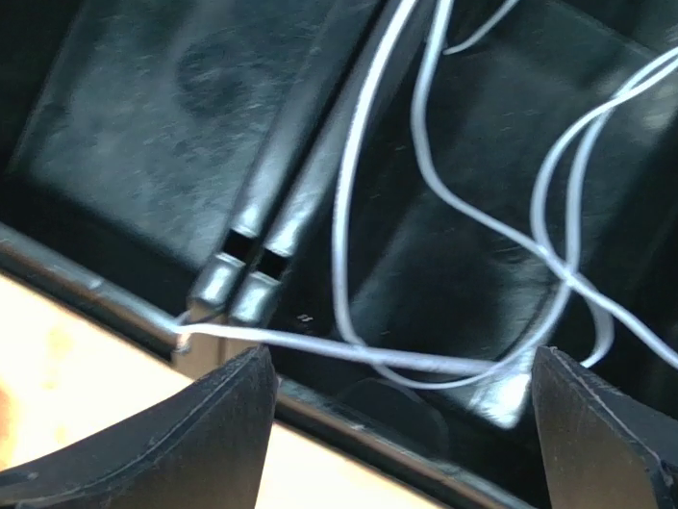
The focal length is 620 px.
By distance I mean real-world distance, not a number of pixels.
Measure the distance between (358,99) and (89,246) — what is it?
117 millimetres

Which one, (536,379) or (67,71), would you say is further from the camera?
(67,71)

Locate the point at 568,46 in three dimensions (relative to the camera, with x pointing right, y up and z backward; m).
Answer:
(0.080, 0.072, -0.211)

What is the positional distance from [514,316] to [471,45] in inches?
3.80

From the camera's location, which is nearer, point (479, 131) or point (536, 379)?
point (536, 379)

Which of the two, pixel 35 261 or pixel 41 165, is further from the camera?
pixel 41 165

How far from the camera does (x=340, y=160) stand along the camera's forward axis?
14.7cm

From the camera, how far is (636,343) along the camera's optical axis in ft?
0.632

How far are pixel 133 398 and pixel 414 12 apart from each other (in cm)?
17.8

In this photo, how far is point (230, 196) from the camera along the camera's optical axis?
23.1cm

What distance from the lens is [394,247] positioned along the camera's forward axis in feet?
0.736

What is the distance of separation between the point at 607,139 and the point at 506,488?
12.4 cm

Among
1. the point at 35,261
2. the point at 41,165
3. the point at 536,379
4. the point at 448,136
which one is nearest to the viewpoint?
the point at 536,379

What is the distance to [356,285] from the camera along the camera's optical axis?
0.227 meters

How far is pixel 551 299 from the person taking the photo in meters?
0.218

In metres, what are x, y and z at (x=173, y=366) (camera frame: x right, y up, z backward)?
(-0.051, -0.035, -0.200)

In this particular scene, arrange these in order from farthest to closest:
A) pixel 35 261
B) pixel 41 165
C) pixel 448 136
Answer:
pixel 41 165, pixel 448 136, pixel 35 261

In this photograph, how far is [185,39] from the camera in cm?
22.9

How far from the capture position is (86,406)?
0.808 ft

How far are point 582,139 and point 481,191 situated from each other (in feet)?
0.130

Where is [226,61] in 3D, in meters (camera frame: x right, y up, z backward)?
(-0.039, 0.068, -0.228)

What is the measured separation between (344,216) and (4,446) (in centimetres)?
18.7

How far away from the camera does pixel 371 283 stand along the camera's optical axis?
8.91 inches
